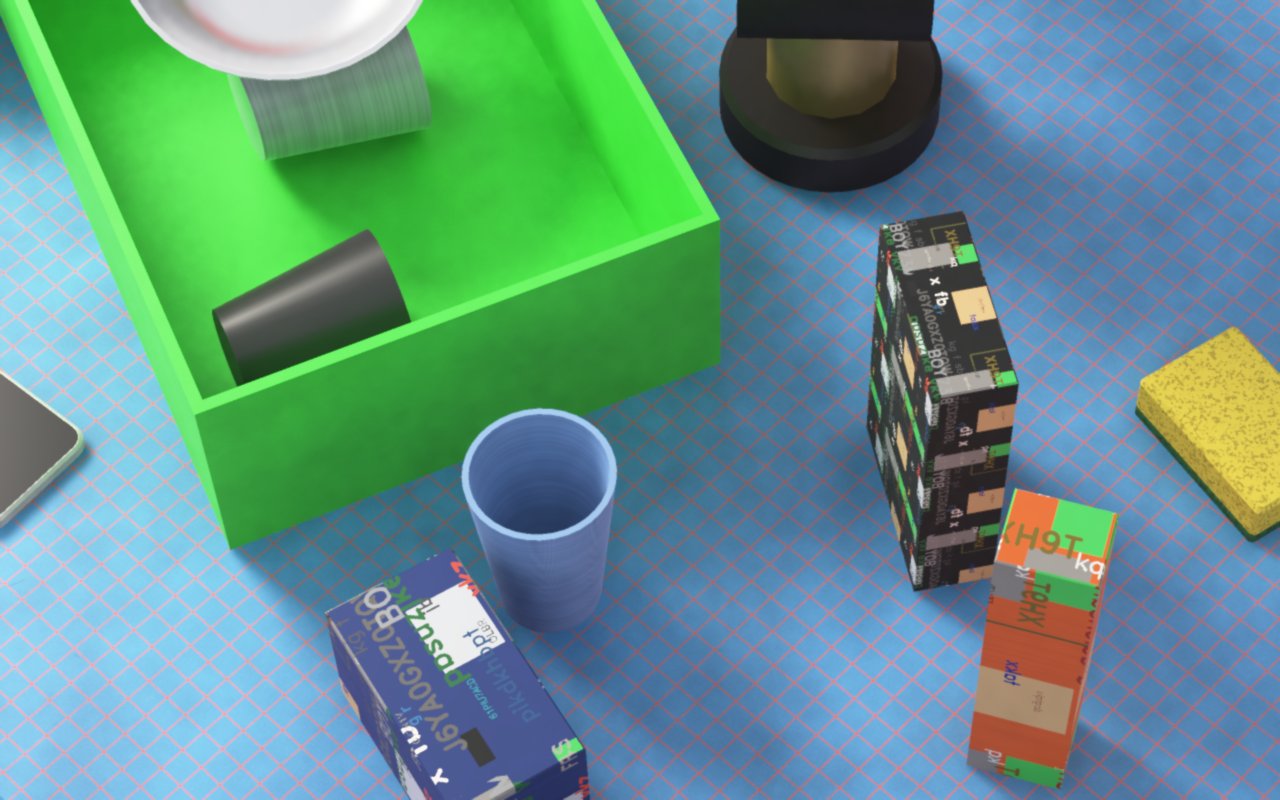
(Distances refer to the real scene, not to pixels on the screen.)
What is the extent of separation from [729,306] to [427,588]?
0.260 m

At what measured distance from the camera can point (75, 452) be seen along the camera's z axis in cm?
153.8

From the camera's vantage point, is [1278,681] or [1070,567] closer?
[1070,567]

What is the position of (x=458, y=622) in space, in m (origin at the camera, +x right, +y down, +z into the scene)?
(-0.081, 0.099, 1.400)

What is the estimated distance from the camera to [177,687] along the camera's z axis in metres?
1.472

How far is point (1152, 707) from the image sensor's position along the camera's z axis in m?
1.453

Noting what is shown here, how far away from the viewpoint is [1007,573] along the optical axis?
128.9 cm

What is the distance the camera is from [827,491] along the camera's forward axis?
1.522 meters

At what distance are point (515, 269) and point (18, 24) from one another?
28.0cm

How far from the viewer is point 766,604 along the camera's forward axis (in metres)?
1.488

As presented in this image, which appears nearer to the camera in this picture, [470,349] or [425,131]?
[470,349]

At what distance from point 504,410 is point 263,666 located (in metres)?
0.169

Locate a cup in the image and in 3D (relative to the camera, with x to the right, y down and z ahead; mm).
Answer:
[311,310], at (-157, -43, 1503)

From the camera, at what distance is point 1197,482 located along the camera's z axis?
59.71 inches

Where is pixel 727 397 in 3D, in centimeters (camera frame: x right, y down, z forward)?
(4.3, -0.1, 155.3)

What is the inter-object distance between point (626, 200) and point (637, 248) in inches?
5.98

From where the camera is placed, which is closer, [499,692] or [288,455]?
[499,692]

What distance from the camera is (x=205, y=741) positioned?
57.32 inches
